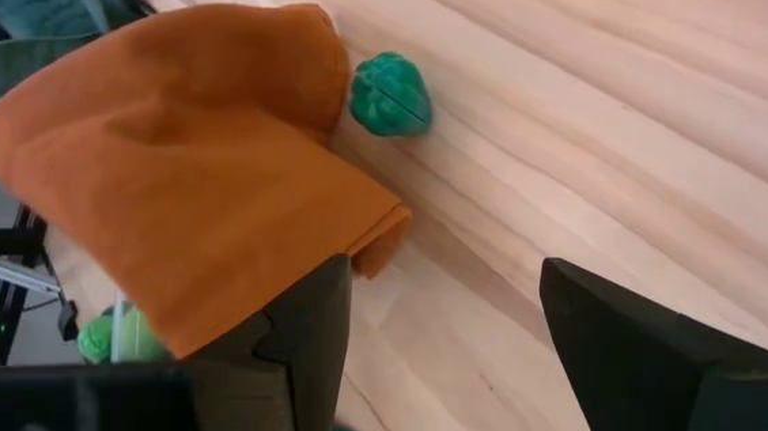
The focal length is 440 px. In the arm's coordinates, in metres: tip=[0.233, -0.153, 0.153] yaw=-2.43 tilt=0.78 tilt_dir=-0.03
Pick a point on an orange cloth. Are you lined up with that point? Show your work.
Orange cloth: pixel (154, 142)
Going straight down, the gripper lands at: (599, 269)
Error right in the picture ~ -0.130 m
Error up in the picture ~ 0.053 m
Picture right, in the arm's axes = (cos(yaw), sin(yaw)) = (cos(-2.43), sin(-2.43)) = (-0.757, -0.653)
Picture up, in the arm's axes = (-sin(yaw), cos(yaw)) = (0.653, -0.757)
Move = error right * picture right + error up * picture up = -0.130 * (-0.757, -0.653) + 0.053 * (0.653, -0.757) = (0.133, 0.045) m
Goal = tip + move = (0.233, -0.153) + (0.133, 0.045) = (0.366, -0.108) m
Length of the move = sqrt(0.133**2 + 0.045**2) = 0.140 m
Lined up (within 0.02 m)? 0.140 >= 0.02, so no
